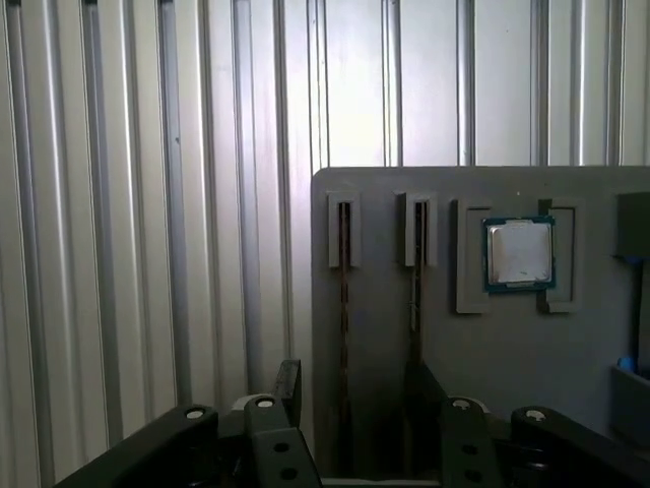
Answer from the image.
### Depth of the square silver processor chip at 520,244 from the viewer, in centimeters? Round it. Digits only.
20

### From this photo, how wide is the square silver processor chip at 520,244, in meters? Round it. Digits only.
0.03

